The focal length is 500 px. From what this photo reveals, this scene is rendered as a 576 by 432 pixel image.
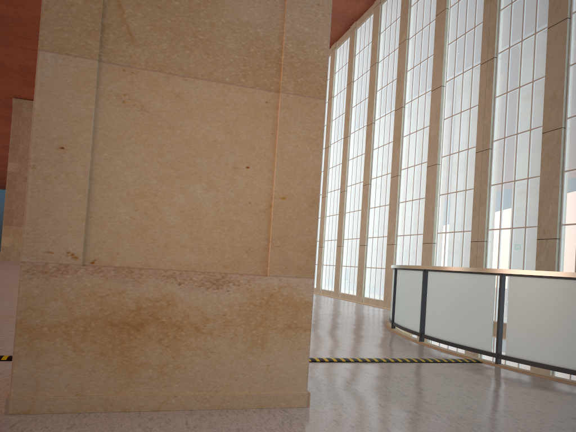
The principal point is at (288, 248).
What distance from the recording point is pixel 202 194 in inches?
211

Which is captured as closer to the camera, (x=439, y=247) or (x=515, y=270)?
(x=515, y=270)

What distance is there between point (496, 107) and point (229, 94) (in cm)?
1625

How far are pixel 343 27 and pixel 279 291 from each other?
3117 cm

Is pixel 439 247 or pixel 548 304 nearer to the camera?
pixel 548 304

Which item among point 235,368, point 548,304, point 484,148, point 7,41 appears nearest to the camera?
point 235,368

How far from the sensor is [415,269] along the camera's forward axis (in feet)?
39.2

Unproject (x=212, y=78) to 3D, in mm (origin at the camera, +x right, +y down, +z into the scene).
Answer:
(-814, -1844, 5394)

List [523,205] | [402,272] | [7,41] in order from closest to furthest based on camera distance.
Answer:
[402,272]
[523,205]
[7,41]

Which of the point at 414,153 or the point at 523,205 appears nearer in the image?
the point at 523,205

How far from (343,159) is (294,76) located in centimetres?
2681

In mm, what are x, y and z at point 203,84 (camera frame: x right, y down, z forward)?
(-906, -1772, 5361)

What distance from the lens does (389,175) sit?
26.4m

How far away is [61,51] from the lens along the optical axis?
4.91 meters

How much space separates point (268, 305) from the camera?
5526 millimetres

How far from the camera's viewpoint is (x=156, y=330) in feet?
16.9

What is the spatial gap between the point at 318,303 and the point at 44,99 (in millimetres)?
17394

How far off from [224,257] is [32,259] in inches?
73.9

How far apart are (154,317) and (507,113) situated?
1708cm

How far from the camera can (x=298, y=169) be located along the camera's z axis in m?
5.65

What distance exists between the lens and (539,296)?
28.0ft

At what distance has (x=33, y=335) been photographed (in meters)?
4.81

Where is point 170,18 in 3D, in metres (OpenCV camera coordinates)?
(-1.25, -2.43, 5.26)
